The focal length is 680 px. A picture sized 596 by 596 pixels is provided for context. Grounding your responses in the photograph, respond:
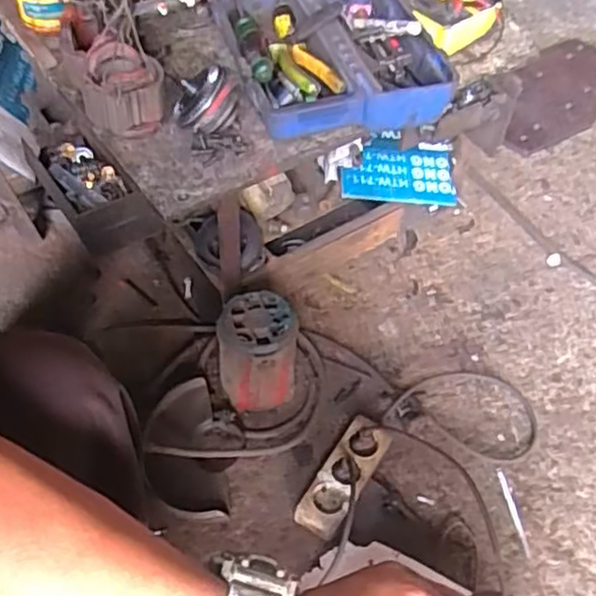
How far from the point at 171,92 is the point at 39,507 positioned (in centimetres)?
66.2

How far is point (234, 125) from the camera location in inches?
31.96

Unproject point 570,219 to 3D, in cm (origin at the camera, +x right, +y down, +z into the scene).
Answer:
(48.2, -13.9, 122.7)

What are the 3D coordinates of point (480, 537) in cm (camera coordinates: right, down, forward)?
(22.4, 29.6, 84.6)

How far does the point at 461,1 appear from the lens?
0.969m

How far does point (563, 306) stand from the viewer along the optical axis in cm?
108.9

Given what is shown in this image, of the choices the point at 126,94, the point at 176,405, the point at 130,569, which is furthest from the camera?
the point at 176,405

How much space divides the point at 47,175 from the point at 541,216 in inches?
33.43

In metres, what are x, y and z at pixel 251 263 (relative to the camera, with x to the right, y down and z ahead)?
(-0.066, -0.048, 0.949)

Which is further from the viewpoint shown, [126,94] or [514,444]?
[514,444]

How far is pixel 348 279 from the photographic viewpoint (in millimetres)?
1092

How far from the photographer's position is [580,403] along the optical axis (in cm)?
97.9

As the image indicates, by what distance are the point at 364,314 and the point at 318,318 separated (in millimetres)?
73

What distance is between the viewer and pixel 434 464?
90.2 centimetres

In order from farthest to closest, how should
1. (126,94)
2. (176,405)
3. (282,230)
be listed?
1. (282,230)
2. (176,405)
3. (126,94)

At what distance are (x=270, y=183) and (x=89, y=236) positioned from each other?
0.260 m

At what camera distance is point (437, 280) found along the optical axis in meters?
1.106

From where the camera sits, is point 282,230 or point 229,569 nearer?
point 229,569

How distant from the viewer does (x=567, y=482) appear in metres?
0.905

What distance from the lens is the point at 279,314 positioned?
0.864m

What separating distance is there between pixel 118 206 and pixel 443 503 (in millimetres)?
543

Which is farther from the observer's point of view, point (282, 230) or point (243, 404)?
point (282, 230)

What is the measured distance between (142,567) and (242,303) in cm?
54.2
